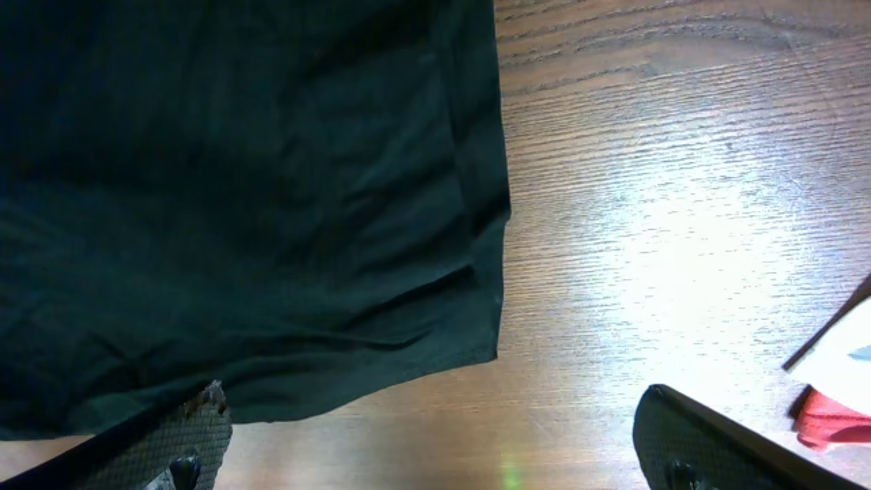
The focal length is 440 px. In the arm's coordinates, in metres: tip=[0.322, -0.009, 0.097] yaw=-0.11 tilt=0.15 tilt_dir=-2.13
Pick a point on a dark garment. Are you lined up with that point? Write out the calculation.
Dark garment: pixel (255, 178)
Going straight down, the gripper lands at: (449, 196)
Gap right in the picture ≈ -0.083 m
Gap up in the picture ≈ 0.003 m
Picture right, in the arm's axes = (cos(yaw), sin(yaw)) = (cos(-0.11), sin(-0.11)) = (0.994, -0.110)
Picture up, in the arm's axes = (-sin(yaw), cos(yaw)) = (0.110, 0.994)
Move = gap right * picture right + gap up * picture up = -0.083 * (0.994, -0.110) + 0.003 * (0.110, 0.994) = (-0.082, 0.012) m
New position = tip + move = (0.322, -0.009) + (-0.082, 0.012) = (0.240, 0.003) m
Distance to move = sqrt((-0.082)^2 + 0.012^2) = 0.083 m
Lined up (within 0.02 m)? 0.083 >= 0.02, so no
